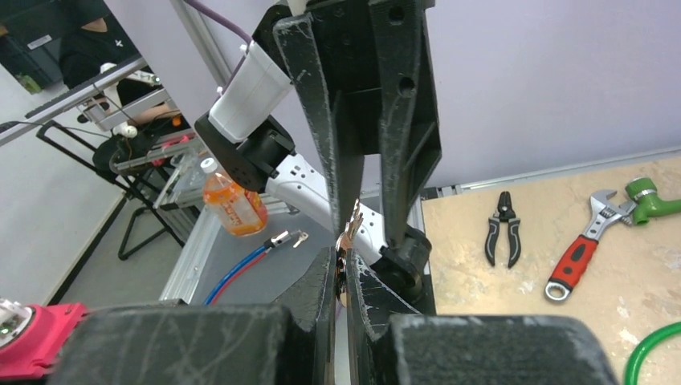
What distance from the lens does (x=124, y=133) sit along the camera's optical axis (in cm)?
136.9

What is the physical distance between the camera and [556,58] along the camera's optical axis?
0.602m

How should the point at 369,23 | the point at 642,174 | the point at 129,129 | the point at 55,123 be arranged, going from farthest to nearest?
the point at 55,123 → the point at 129,129 → the point at 642,174 → the point at 369,23

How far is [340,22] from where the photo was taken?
176mm

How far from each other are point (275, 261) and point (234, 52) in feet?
1.370

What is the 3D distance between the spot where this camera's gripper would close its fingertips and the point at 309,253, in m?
0.596

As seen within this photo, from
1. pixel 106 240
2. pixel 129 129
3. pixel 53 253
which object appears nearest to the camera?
pixel 129 129

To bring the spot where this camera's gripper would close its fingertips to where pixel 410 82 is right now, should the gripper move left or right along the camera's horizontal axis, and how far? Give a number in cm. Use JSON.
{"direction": "right", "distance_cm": 3.3}

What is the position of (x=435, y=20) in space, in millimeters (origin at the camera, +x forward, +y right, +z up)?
(573, 147, 293)

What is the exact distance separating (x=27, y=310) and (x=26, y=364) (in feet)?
0.347

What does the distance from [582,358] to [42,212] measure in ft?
9.616

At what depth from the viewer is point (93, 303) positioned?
204.7 centimetres

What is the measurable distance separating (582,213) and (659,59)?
291 millimetres

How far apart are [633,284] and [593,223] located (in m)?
0.113

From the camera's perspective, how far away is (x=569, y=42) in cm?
58.4

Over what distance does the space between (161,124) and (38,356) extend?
3.514ft

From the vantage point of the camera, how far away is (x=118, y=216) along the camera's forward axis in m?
2.703

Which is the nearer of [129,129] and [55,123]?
[129,129]

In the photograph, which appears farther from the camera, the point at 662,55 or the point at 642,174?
the point at 642,174

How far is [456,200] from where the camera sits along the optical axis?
72.6 cm

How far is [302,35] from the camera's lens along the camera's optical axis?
0.573 ft

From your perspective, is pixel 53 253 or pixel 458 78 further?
pixel 53 253

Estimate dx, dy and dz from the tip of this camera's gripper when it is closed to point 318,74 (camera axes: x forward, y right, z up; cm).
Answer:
(3.2, -1.3, 9.0)

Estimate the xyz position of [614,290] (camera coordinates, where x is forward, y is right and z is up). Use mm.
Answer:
(507, 394, -138)

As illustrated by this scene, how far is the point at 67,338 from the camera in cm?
72.6

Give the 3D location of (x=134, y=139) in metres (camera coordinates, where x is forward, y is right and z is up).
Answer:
(1.421, -0.873, 0.236)

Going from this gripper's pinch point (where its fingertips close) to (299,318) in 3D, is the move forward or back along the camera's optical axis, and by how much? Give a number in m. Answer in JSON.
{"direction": "back", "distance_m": 0.074}
